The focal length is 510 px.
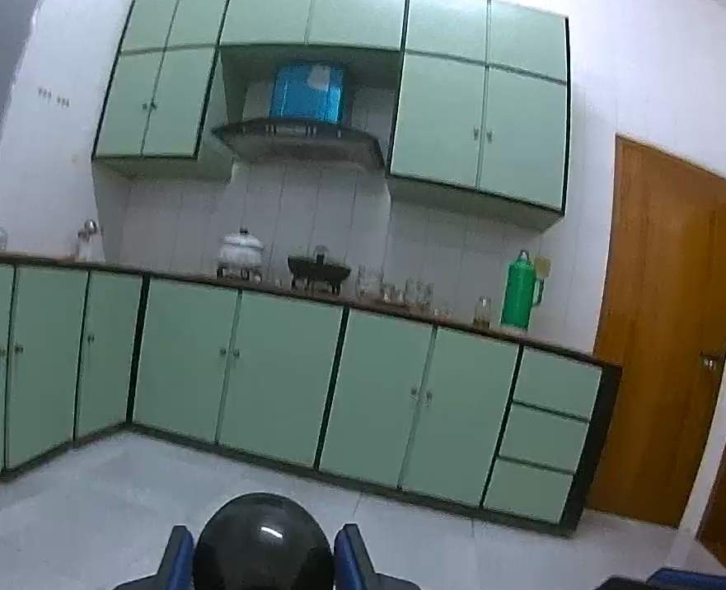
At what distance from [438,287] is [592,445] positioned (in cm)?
106.2

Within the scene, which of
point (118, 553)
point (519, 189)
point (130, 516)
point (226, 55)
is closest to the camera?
point (118, 553)

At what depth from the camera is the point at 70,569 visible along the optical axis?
952 mm

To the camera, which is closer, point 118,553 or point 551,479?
point 118,553

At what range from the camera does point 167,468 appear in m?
1.803

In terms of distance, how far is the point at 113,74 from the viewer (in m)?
2.362

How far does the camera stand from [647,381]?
2.388m

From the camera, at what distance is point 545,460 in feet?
6.300

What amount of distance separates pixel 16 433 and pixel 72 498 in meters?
0.307

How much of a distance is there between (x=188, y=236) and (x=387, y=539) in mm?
1930

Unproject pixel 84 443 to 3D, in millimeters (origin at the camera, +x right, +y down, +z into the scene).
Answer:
(-1169, 598, 1828)

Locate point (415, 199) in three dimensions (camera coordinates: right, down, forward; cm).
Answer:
(26.7, -47.1, 246.1)

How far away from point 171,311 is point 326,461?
0.957 m

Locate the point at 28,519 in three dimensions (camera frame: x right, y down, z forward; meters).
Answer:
(-0.954, 0.616, 1.111)

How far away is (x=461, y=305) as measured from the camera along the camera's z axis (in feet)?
8.234

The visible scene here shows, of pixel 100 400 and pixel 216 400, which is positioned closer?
pixel 100 400

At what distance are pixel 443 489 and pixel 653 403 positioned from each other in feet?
4.420

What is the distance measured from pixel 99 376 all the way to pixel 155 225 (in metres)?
1.138

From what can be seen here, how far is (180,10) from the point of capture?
232.9cm

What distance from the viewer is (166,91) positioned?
7.592ft

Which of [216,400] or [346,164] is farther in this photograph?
[346,164]

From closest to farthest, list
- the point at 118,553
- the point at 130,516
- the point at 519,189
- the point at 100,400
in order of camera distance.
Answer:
the point at 118,553 < the point at 130,516 < the point at 100,400 < the point at 519,189

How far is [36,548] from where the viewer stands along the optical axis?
3.244 feet
